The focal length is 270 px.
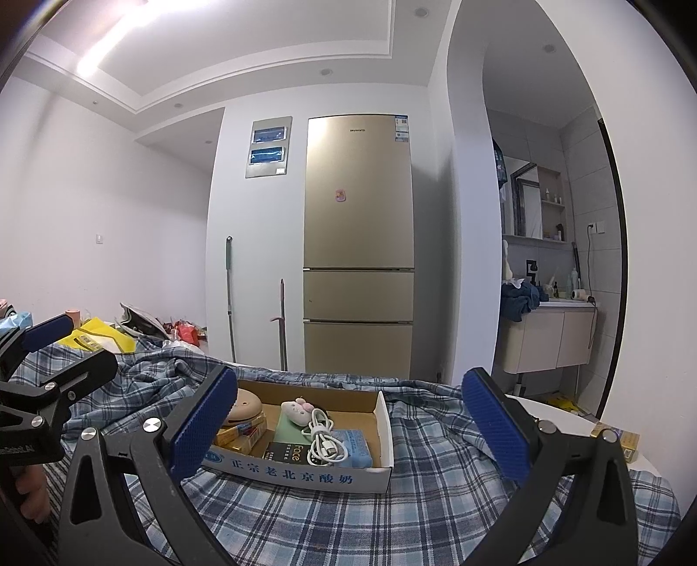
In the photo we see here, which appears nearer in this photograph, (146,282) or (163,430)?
(163,430)

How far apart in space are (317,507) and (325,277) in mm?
1110

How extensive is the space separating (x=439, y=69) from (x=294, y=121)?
114.1 centimetres

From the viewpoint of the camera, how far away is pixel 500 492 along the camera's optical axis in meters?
0.18

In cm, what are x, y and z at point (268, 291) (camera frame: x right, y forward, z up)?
(-54.7, 181.8, -0.2)

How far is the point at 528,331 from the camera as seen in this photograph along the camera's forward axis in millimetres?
1227

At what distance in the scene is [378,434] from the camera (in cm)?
33.3

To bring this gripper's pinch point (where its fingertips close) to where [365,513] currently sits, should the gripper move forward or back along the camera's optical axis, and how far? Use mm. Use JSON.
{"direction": "forward", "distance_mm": 57}

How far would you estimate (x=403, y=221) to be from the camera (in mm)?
1217

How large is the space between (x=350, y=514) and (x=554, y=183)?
235.6 centimetres

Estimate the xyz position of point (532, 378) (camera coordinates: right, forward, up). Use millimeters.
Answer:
(1443, 1643, -681)

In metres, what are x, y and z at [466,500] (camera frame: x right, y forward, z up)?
(0.120, 0.188, -0.212)

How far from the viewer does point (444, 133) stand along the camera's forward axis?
1372 millimetres

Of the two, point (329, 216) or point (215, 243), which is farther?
point (215, 243)

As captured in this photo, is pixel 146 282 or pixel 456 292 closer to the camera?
pixel 456 292

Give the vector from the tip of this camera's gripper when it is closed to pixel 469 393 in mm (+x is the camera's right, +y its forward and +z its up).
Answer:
(51, -28, -8)

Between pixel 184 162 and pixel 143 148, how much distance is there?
0.75 meters

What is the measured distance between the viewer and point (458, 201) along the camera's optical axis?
126.4 cm

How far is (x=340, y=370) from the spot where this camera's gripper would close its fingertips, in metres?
1.21

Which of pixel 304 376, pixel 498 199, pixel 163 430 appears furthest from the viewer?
pixel 498 199

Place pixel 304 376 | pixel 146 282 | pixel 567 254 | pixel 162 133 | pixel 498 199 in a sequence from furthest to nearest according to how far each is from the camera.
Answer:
1. pixel 146 282
2. pixel 162 133
3. pixel 567 254
4. pixel 498 199
5. pixel 304 376

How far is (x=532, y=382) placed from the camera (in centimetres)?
164.6

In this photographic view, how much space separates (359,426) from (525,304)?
1.25 meters

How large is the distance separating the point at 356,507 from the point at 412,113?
2.17 m

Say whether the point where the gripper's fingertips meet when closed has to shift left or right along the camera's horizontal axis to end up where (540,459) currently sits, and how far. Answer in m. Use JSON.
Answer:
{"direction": "right", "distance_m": 0.053}

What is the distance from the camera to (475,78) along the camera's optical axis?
1.12 metres

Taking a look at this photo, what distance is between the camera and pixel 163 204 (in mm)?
2612
